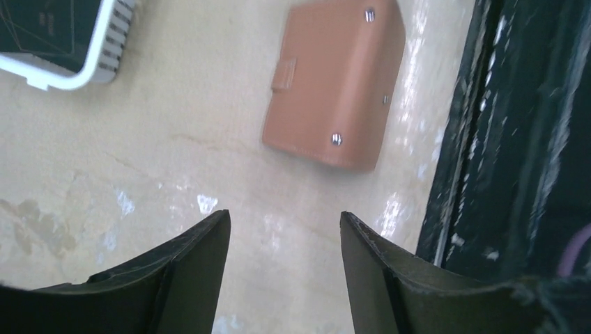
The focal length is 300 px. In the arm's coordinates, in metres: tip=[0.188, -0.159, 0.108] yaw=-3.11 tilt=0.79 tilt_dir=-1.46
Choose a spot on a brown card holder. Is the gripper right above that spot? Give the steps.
Brown card holder: at (343, 36)
Where the gripper would land: (298, 192)
Gap right in the image ~ 0.031 m
Gap up in the image ~ 0.101 m
Image right, in the arm's axes = (cos(yaw), sin(yaw)) = (cos(-3.11), sin(-3.11)) = (-1.000, -0.032)
Image up, in the arm's axes = (-sin(yaw), cos(yaw)) = (0.032, -1.000)
Move = gap right * image right + gap up * image up = 0.031 * (-1.000, -0.032) + 0.101 * (0.032, -1.000) = (-0.028, -0.102) m
Target = tip + move = (0.188, -0.159) + (-0.028, -0.102) = (0.160, -0.261) m
Distance to move = sqrt((-0.028)**2 + (-0.102)**2) = 0.106 m
Lined up (within 0.02 m)? 0.106 >= 0.02, so no
